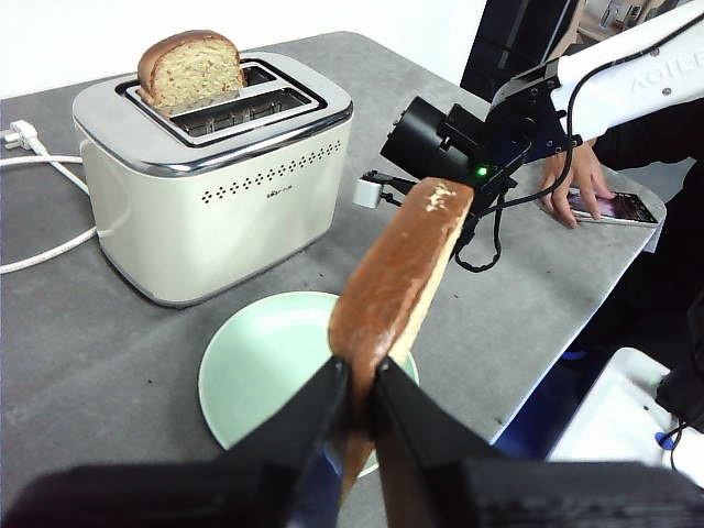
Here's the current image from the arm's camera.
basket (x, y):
not in view
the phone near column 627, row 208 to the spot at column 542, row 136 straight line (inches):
19.7
